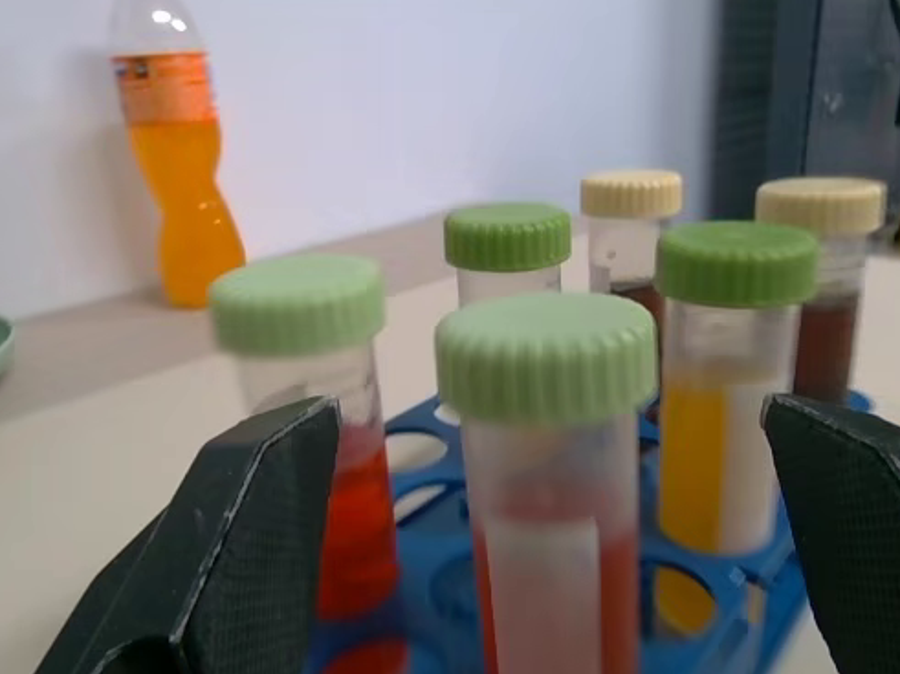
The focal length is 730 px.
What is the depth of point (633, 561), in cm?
12.7
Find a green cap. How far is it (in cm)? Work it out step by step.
Location: (534, 359)
Edge pixels: (437, 358), (655, 358)
Span in the image = 655 − 437 = 218 px
True span ≈ 3.4 cm
Depth = focal length × true span ÷ span in the image = 730 × 3.4 ÷ 218 = 11.4 cm
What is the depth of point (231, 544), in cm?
6.4
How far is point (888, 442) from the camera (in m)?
0.075
